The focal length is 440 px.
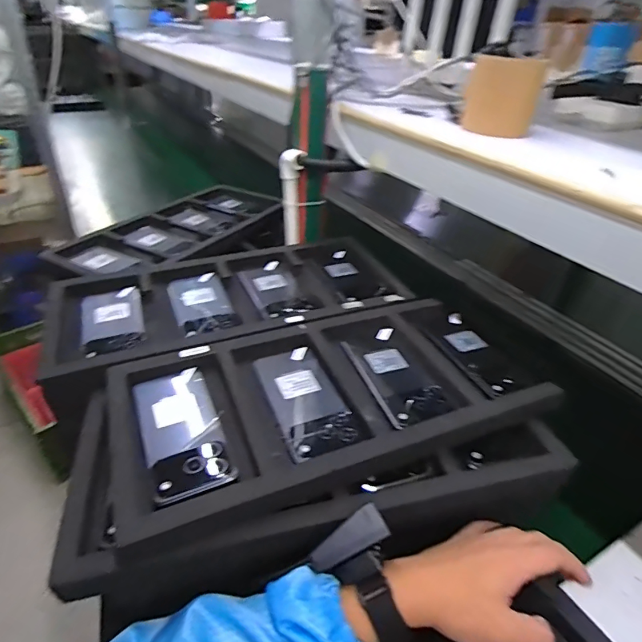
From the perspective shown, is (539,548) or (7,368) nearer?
(539,548)

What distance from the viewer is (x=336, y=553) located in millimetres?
361

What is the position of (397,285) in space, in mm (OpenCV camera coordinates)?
(113, -52, 652)

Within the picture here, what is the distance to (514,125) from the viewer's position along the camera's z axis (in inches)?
20.87

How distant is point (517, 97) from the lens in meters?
0.516

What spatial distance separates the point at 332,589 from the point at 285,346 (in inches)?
10.61

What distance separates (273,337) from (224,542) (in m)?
0.247

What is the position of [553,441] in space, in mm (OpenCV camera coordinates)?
(246, 127, 469)

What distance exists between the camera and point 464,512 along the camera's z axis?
16.88 inches

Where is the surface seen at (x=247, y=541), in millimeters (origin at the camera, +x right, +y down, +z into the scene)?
(-64, 192, 388)

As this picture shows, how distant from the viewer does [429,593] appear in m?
0.356

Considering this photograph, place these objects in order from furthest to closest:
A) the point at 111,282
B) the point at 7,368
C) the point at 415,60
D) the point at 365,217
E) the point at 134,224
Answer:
the point at 7,368, the point at 365,217, the point at 134,224, the point at 415,60, the point at 111,282

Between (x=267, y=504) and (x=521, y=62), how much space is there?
537 mm

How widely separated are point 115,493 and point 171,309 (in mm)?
278

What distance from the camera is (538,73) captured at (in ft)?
1.637

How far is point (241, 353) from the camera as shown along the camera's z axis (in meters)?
0.533

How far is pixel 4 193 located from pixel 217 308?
77.94 inches

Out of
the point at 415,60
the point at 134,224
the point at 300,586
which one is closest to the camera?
the point at 300,586

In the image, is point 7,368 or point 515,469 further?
point 7,368

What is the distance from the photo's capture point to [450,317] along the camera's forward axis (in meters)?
0.615

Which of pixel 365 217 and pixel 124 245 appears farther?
pixel 365 217

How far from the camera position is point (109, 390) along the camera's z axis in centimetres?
47.7

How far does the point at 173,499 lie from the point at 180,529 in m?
0.029
